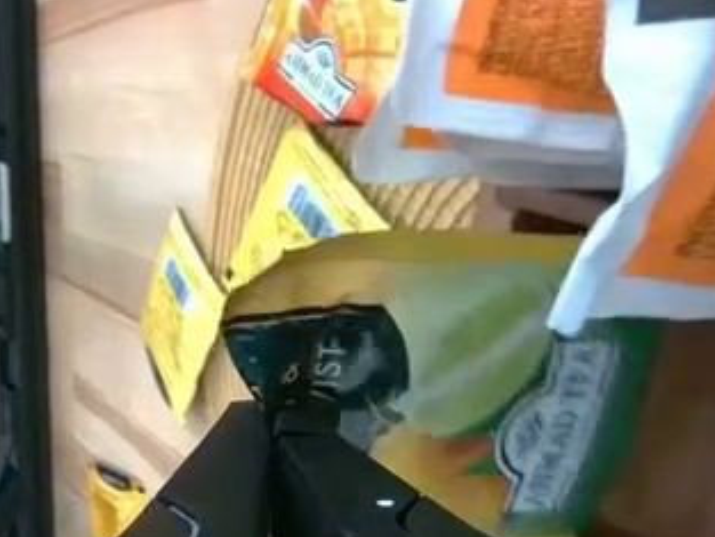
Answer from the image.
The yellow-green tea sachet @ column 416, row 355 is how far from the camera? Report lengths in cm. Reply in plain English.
By my estimate, the yellow-green tea sachet @ column 416, row 355 is 11.8 cm from the camera.

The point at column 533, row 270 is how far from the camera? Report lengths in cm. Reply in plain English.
By my estimate, the point at column 533, row 270 is 12.7 cm from the camera.

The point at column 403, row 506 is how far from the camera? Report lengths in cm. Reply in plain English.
By my estimate, the point at column 403, row 506 is 7.3 cm from the camera.

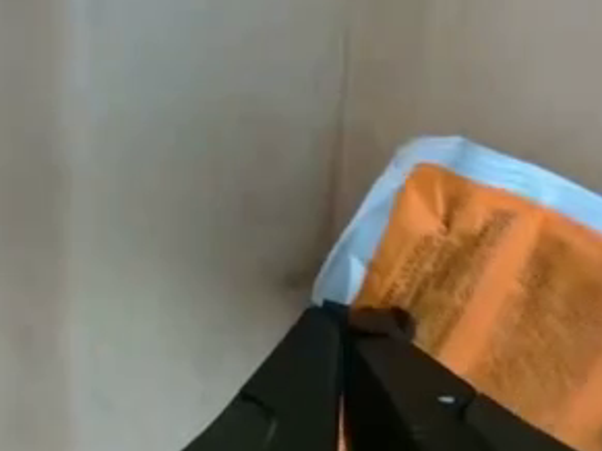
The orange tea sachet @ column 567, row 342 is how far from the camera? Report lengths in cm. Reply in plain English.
By my estimate, the orange tea sachet @ column 567, row 342 is 11.8 cm from the camera.

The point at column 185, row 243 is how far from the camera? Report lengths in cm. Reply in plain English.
By my estimate, the point at column 185, row 243 is 11.8 cm from the camera.

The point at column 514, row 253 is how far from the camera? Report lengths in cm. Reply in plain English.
By my estimate, the point at column 514, row 253 is 11.4 cm from the camera.

